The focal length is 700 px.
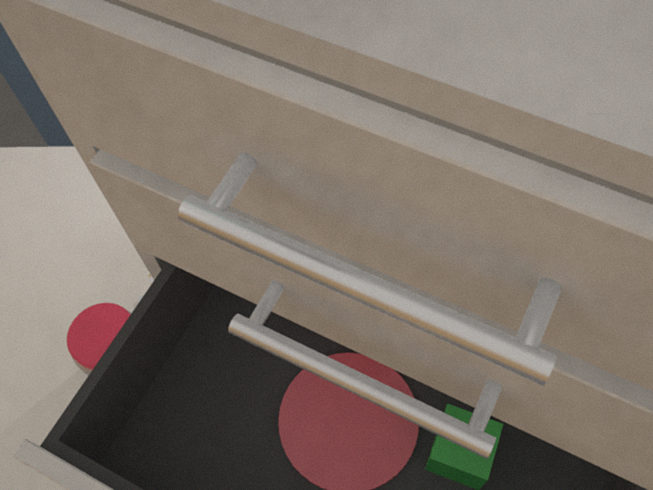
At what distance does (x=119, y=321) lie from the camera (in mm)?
709

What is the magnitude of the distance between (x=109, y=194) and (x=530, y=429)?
0.26m

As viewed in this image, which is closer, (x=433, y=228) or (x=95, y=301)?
(x=433, y=228)

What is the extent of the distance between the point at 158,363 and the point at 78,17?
321 millimetres

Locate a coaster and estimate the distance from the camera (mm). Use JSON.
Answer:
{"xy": [344, 429], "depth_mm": 498}

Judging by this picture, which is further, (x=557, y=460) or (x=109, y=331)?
(x=109, y=331)

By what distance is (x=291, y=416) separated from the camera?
0.50 meters

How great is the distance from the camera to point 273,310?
1.377ft

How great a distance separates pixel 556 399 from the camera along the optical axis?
1.072 ft

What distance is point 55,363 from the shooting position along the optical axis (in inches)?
31.52

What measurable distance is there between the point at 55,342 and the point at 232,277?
492 mm

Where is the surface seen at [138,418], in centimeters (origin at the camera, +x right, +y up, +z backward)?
(-13.7, -12.6, -51.2)

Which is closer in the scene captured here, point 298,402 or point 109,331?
point 298,402

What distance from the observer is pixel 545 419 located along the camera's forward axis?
354 mm

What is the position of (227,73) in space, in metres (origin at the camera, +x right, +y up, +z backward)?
(-0.033, 0.057, -0.235)

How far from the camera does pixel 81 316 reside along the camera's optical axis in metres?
0.71

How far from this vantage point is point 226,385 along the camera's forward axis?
0.52 m

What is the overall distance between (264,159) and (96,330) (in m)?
0.49
